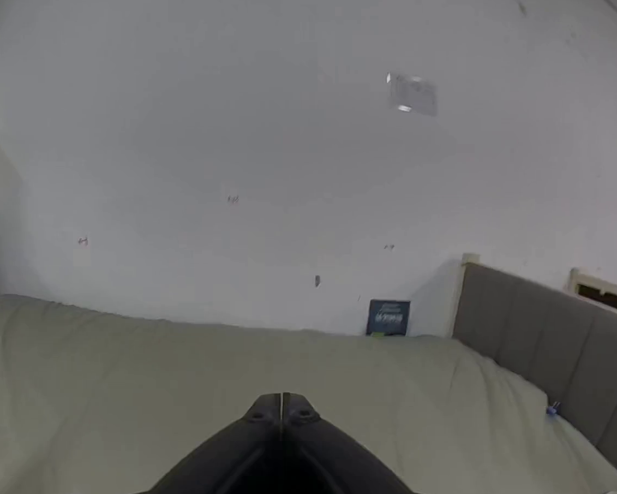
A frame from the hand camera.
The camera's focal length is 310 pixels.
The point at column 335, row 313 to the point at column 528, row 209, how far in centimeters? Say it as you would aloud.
One hundred five centimetres.
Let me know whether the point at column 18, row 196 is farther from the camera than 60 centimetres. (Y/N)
Y.
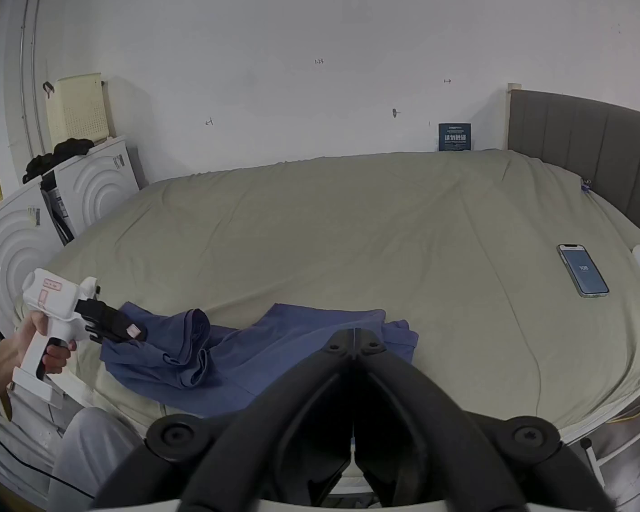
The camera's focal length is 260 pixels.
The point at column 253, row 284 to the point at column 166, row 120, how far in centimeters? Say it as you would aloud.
One hundred forty centimetres.
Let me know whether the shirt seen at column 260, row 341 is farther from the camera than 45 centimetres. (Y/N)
N.
